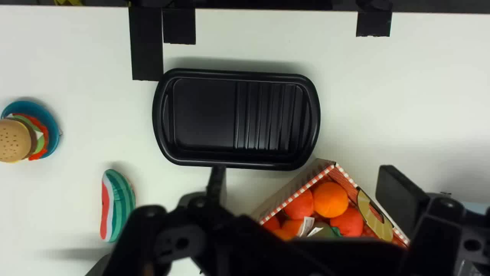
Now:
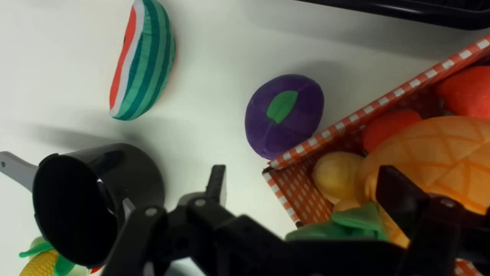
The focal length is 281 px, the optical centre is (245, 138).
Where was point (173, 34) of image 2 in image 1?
[131, 184]
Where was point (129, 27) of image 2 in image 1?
[104, 195]
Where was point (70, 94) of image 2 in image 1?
[69, 226]
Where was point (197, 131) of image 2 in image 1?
hidden
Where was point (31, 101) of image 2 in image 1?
[41, 235]
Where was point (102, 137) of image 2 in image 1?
[98, 247]
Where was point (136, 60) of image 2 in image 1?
[115, 215]
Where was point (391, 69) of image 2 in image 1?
[260, 185]
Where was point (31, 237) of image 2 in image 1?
out of view
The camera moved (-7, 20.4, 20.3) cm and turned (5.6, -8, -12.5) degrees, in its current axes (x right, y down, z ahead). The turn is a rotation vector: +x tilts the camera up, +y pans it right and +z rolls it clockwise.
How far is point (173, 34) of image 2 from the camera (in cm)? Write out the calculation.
Same point in image 1: (131, 184)
Lens distortion: small
With the camera's turn undone = (131, 184) rotated by (-5.6, 8, 12.5) degrees = (163, 189)
Disparity in y = 189 - 34 = 155 px
Pixels from centre = 189 - 138 = 51 px
Depth = (focal length * move down - pixels from centre * move ahead) / disparity = (281 * 20.4 - 51 * 20.3) / 155 = (5732.4 - 1035.3) / 155 = 4697.1 / 155 = 30.3 cm
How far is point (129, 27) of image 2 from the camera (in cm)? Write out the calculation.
Same point in image 1: (104, 195)
Lens distortion: small
With the camera's turn undone = (104, 195) rotated by (-5.6, 8, 12.5) degrees = (137, 193)
Disparity in y = 193 - 27 = 166 px
Pixels from centre = 193 - 138 = 55 px
Depth = (focal length * move down - pixels from centre * move ahead) / disparity = (281 * 20.4 - 55 * 20.3) / 166 = (5732.4 - 1116.5) / 166 = 4615.9 / 166 = 27.8 cm
